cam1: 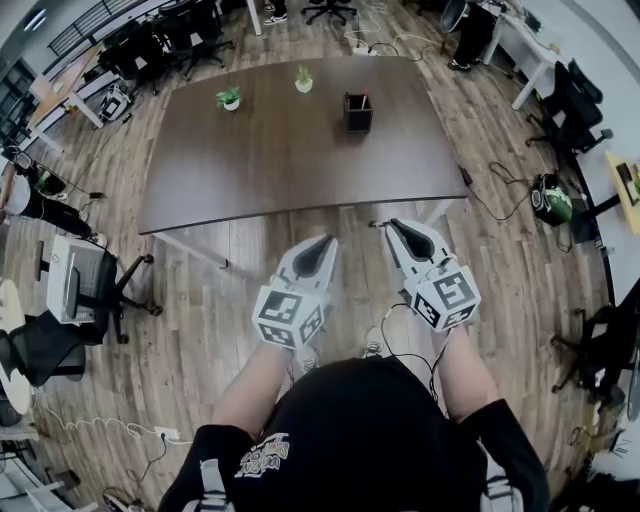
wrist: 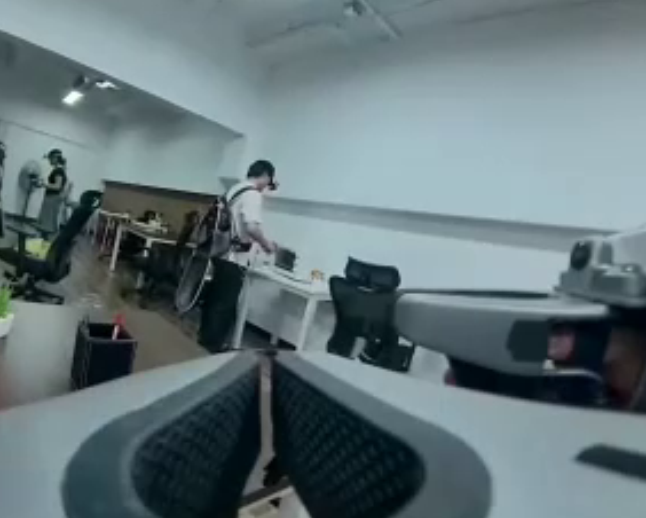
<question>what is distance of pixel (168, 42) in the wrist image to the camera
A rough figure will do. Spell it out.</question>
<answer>Two hundred sixty-five centimetres.</answer>
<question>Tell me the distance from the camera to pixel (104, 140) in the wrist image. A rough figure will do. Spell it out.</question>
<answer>Four hundred sixty-seven centimetres.</answer>
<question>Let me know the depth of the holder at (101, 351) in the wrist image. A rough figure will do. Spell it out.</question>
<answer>Fifty-three centimetres.</answer>
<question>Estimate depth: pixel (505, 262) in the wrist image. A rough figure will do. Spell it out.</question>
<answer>Two hundred forty-five centimetres.</answer>
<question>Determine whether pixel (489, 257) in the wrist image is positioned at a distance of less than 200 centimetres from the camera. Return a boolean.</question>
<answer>False</answer>
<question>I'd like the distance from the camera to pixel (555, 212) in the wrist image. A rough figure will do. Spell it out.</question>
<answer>Two hundred twenty-one centimetres.</answer>
